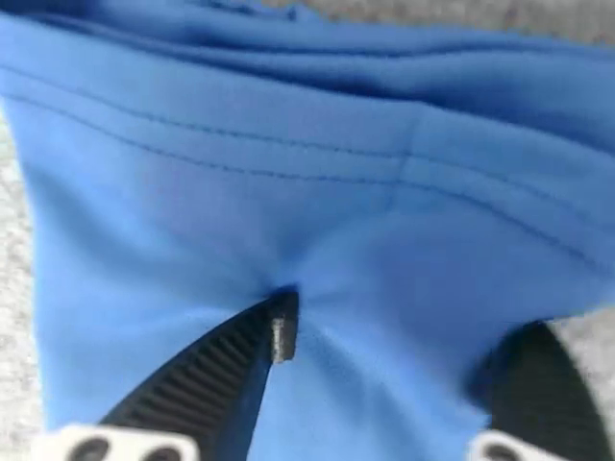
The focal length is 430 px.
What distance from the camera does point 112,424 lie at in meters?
0.079

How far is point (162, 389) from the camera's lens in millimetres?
89

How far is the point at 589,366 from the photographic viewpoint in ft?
0.408

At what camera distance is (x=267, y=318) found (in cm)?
11.6

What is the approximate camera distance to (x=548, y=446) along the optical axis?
7.4 cm

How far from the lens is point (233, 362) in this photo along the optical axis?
0.327 feet

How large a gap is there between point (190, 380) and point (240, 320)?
2.4cm

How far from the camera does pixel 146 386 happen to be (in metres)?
0.090

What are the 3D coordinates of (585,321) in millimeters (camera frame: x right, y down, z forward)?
(73, 24, 117)

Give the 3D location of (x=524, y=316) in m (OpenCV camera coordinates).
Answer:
(0.051, 0.021, 0.108)

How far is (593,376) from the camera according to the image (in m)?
0.125

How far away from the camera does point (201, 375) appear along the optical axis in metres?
0.095

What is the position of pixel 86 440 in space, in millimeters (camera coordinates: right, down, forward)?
(-39, 35, 72)
